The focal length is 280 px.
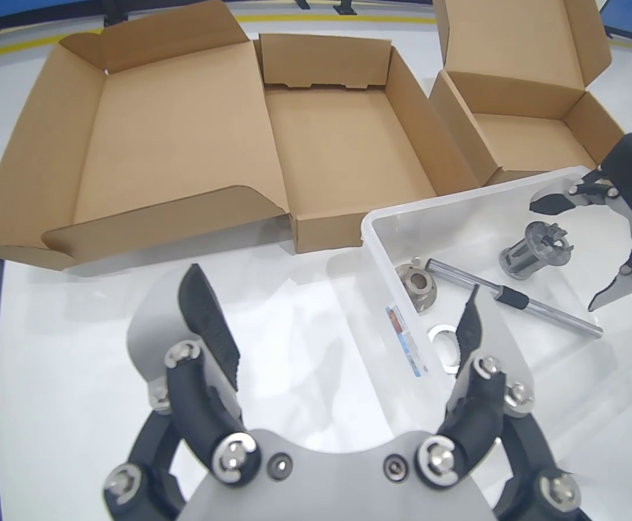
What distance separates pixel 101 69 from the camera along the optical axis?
1.299 feet

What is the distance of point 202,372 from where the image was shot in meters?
0.080

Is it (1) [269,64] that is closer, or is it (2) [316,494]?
(2) [316,494]

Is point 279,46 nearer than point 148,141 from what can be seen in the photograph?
No

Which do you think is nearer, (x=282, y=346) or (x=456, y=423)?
(x=456, y=423)

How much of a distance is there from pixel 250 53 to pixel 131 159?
214mm

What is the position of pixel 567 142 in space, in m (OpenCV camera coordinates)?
(0.471, -0.224, 0.482)

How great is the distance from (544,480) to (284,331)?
0.232 m

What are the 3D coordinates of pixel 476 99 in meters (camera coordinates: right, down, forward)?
(0.277, -0.278, 0.465)

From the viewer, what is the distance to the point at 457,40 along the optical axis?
1.355 ft

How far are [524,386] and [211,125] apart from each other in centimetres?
36.1

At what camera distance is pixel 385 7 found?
2.155 metres

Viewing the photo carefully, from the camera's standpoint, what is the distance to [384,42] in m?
0.429

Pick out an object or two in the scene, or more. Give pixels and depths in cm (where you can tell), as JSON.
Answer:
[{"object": "clear plastic bin", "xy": [376, 240]}, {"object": "hub", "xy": [536, 248], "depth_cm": 29.0}]

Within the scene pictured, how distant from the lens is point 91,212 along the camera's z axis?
11.34 inches

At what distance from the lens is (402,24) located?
199.9 centimetres

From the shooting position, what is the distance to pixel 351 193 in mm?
366

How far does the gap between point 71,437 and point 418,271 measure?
351 millimetres
